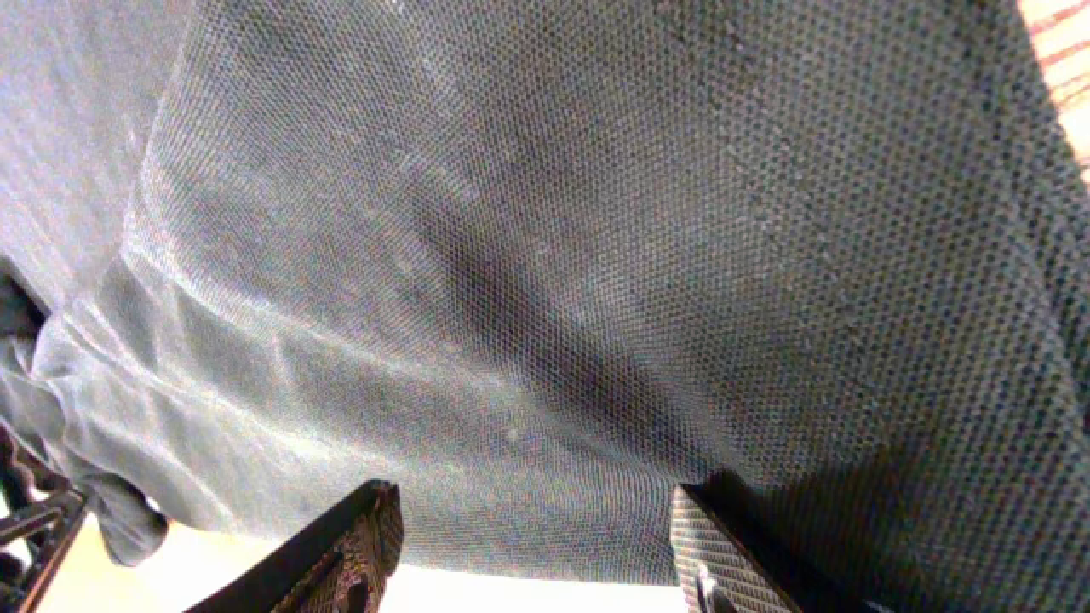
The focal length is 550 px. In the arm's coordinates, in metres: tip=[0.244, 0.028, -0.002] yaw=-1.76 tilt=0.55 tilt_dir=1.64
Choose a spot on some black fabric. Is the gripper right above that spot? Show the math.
Black fabric: pixel (566, 254)
Going straight down, the gripper lands at: (572, 461)
Error right in the image ~ -0.003 m
Error up in the image ~ 0.042 m
Image right, in the arm's axes = (cos(yaw), sin(yaw)) = (cos(-1.76), sin(-1.76)) = (-0.188, -0.982)
Image up, in the arm's axes = (-sin(yaw), cos(yaw)) = (0.982, -0.188)
Move = error right * image right + error up * image up = -0.003 * (-0.188, -0.982) + 0.042 * (0.982, -0.188) = (0.042, -0.005) m
Goal = tip + move = (0.244, 0.028) + (0.042, -0.005) = (0.286, 0.023) m
Length of the move = sqrt(0.042**2 + (-0.005)**2) = 0.042 m
Lined up (within 0.02 m)? 0.042 >= 0.02, so no
